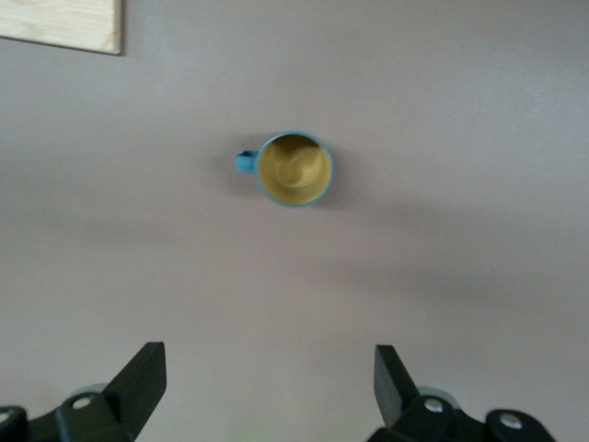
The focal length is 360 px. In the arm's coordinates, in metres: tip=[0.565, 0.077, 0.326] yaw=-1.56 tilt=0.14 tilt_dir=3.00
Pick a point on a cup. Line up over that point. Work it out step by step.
Cup: at (291, 168)
Spot straight below the gripper: (291, 204)
Offset right in the image ≈ 0.001 m
Offset up in the image ≈ 0.051 m
Image right, in the arm's axes = (cos(yaw), sin(yaw)) = (cos(-1.56), sin(-1.56)) = (0.011, -1.000)
Image up, in the arm's axes = (-sin(yaw), cos(yaw)) = (1.000, 0.011)
Move = offset right × image right + offset up × image up = 0.001 × (0.011, -1.000) + 0.051 × (1.000, 0.011) = (0.051, 0.000) m
New position = tip + move = (0.565, 0.077) + (0.051, 0.000) = (0.616, 0.077) m
Length of the move = √(0.051² + 0.000²) = 0.051 m
Lined up before moving (within 0.02 m)? 0.051 ≥ 0.02, so no
